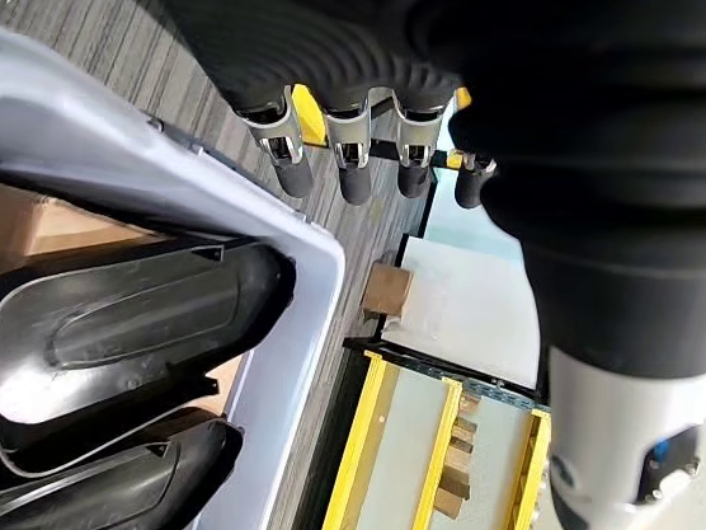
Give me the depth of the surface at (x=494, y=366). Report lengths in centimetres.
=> 146.7 cm
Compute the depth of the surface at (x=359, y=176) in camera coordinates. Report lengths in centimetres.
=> 17.4 cm
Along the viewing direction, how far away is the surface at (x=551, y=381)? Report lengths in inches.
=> 2.6 in
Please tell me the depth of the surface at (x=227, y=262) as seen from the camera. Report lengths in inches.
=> 17.2 in
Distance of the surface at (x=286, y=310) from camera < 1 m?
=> yes
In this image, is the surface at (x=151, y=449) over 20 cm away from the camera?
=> yes
